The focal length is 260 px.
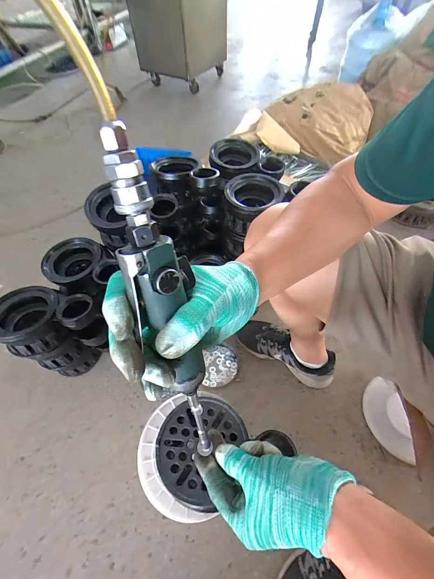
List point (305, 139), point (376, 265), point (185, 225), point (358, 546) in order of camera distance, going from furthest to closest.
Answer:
point (305, 139)
point (185, 225)
point (376, 265)
point (358, 546)

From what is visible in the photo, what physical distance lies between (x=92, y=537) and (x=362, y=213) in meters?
0.799

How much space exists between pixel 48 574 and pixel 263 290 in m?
0.728

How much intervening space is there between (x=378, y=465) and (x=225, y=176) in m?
0.824

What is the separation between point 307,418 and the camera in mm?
684

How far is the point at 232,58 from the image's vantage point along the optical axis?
2.089m

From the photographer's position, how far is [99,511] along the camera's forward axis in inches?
22.79

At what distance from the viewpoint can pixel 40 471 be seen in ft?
2.055

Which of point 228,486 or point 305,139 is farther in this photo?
point 305,139

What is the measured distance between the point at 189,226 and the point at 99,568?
82.5 centimetres

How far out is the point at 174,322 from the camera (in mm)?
190

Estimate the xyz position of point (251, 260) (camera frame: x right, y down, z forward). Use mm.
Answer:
(36, -31, 277)

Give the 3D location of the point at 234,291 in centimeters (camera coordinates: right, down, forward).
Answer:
(1.6, 0.2, 23.2)

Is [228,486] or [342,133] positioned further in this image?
[342,133]

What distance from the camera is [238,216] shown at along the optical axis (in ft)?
2.067

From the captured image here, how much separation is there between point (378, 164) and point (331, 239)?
0.096 m

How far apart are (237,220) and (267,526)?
22.54 inches

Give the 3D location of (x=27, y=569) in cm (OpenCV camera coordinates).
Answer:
(-38.1, 56.1, 52.6)

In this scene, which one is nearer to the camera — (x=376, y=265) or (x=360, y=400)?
(x=376, y=265)

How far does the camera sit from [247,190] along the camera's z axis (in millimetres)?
687

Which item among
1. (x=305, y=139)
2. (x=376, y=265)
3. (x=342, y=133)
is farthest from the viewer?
(x=305, y=139)

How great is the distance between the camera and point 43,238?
3.533 ft

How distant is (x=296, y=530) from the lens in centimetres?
21.7
